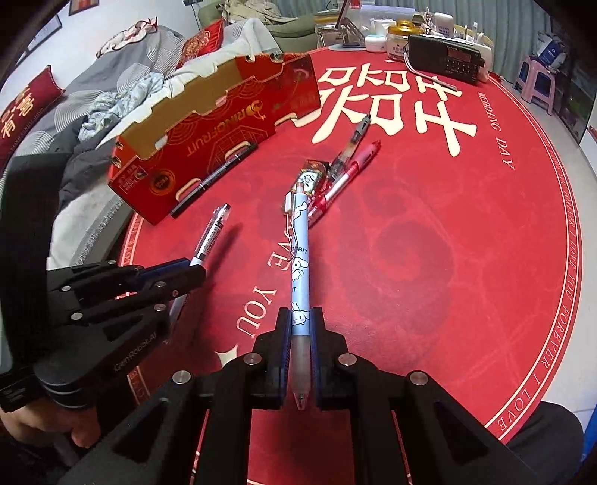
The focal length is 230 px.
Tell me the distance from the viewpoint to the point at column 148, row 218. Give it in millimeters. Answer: 237 millimeters
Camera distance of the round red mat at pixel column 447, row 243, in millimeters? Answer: 158 millimeters
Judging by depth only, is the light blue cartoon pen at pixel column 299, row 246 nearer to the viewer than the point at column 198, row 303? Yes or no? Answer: yes
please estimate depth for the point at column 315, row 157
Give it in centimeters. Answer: 23.5 centimeters
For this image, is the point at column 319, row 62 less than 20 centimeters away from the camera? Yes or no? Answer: no
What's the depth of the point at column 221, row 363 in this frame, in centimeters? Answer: 15.7 centimeters
